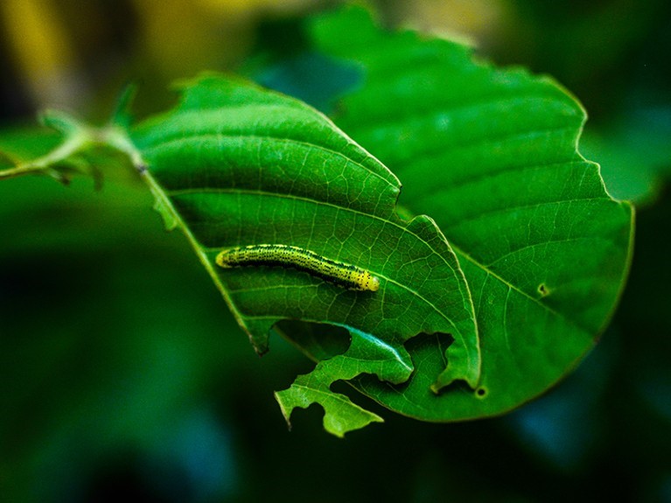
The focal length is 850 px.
Input: Measure the width of the large green leaf located at (488, 208) from the image. [cm]
Output: 5.5 cm
Input: From the camera, how far is the large green leaf located at (488, 208)? [cm]
Output: 13.9 cm
